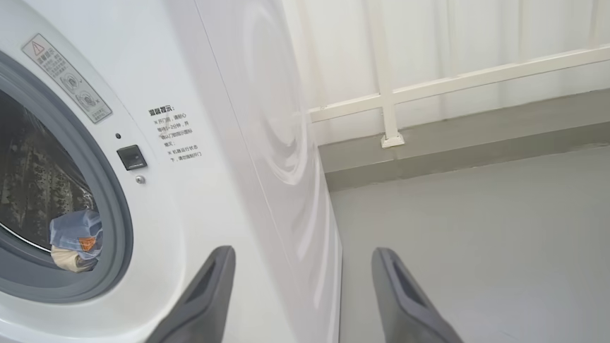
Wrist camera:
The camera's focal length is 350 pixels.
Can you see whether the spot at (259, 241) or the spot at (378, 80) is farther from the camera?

spot at (378, 80)

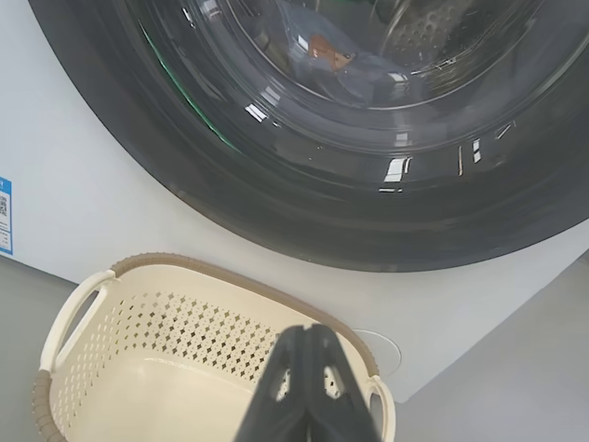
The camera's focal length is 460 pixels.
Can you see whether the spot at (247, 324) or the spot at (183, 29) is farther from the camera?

spot at (247, 324)

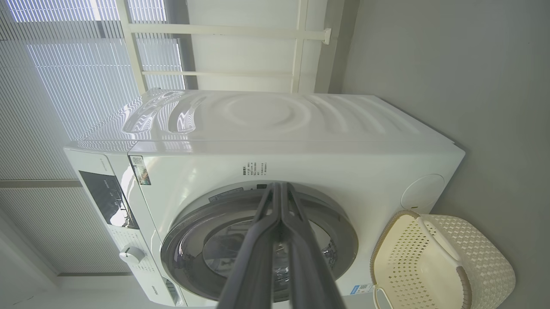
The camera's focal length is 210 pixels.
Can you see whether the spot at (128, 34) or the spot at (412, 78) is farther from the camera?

spot at (128, 34)

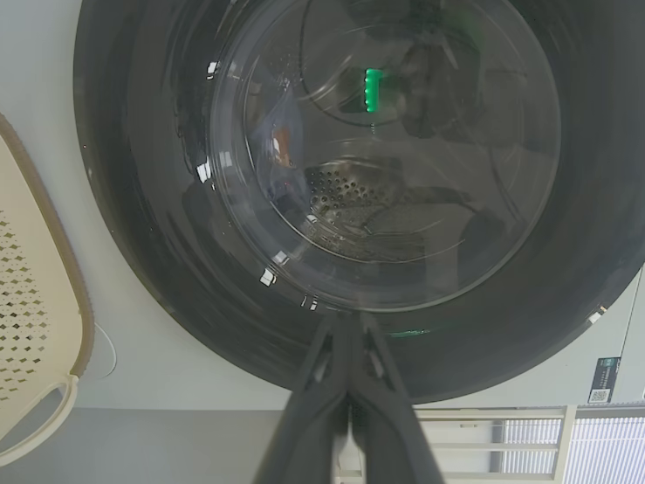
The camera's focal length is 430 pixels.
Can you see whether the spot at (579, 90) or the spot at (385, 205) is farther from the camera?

spot at (385, 205)

